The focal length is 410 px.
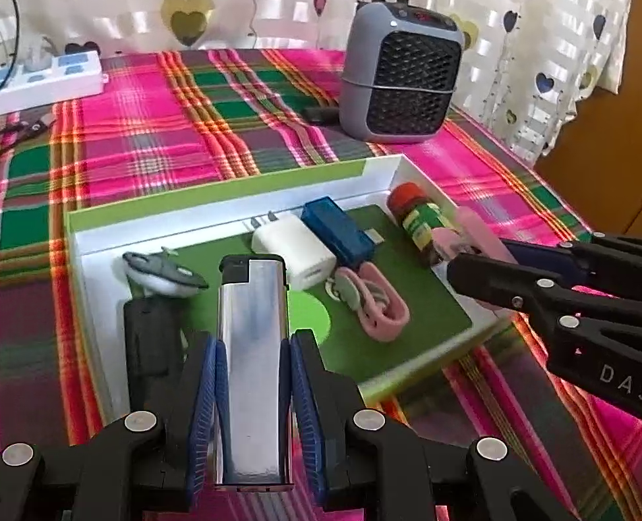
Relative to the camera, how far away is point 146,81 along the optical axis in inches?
14.74

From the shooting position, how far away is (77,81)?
0.317 metres

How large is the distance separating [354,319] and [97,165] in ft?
0.706

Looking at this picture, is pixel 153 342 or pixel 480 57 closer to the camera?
pixel 153 342

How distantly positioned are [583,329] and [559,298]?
2.0cm

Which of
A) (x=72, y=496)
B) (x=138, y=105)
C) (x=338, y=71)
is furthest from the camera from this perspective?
(x=338, y=71)

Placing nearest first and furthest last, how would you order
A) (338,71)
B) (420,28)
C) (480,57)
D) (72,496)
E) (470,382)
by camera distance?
1. (72,496)
2. (470,382)
3. (420,28)
4. (338,71)
5. (480,57)

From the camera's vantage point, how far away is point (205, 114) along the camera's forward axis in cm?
34.8

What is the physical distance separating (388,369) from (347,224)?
0.314 ft

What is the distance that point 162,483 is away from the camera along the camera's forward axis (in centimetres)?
6.2

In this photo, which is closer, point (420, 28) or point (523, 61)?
point (420, 28)

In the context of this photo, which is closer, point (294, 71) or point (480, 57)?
point (294, 71)

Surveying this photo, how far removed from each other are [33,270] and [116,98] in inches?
8.84

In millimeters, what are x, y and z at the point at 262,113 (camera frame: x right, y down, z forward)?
(-54, -141, 370)

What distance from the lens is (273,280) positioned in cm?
13.1

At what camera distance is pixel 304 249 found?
0.228 meters

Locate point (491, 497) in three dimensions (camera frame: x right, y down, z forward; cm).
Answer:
(3.1, 4.1, 5.8)

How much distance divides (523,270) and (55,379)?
0.213m

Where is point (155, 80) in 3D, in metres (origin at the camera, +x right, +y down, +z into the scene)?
(-0.173, -0.196, 0.381)

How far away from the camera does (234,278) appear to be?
0.129 metres

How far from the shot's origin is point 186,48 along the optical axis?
1.488ft

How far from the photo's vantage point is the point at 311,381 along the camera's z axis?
0.308 feet

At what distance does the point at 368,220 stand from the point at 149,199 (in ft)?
0.499
